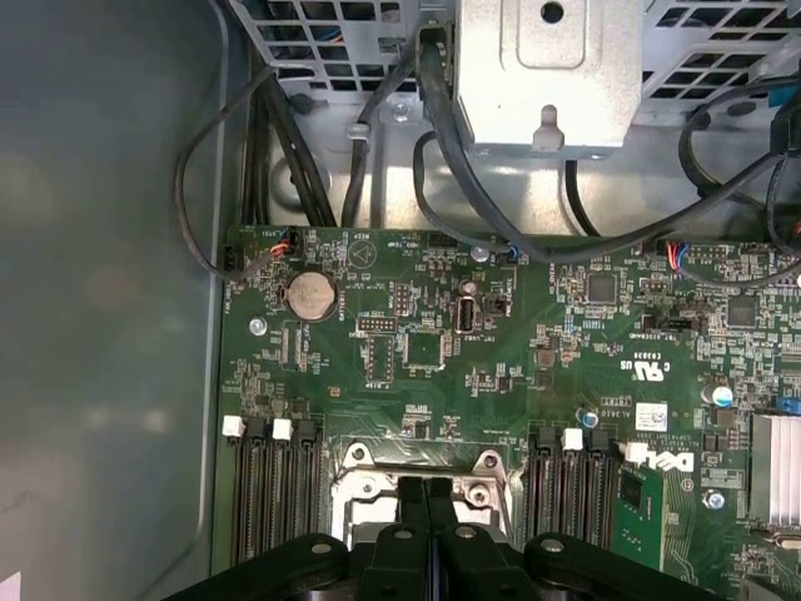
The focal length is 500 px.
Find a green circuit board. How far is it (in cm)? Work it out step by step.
Pixel: (441, 357)
Edges: (220, 393), (750, 425)
Span in pixels = √((750 − 220)² + (425 − 393)²) = 531 px
Physical span ≈ 22.4 cm
Depth = focal length × physical span / span in pixels = 500 × 22.4 / 531 = 21.1 cm
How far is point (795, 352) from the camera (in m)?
0.204
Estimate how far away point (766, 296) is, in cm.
20.5
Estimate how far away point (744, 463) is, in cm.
20.4
